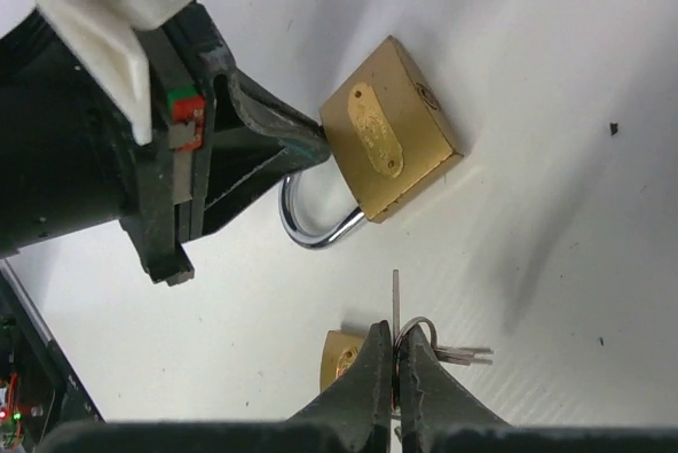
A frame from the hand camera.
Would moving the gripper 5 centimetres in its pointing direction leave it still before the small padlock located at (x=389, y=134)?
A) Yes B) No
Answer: A
